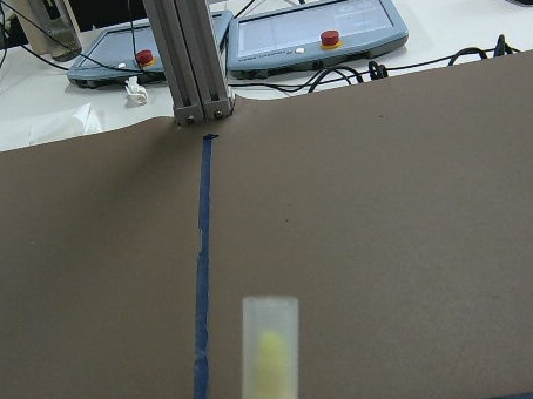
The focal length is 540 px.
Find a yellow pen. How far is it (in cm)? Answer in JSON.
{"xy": [270, 316], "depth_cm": 14.8}
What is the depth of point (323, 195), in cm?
48.9
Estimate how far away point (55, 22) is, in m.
1.127
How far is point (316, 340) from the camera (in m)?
0.371
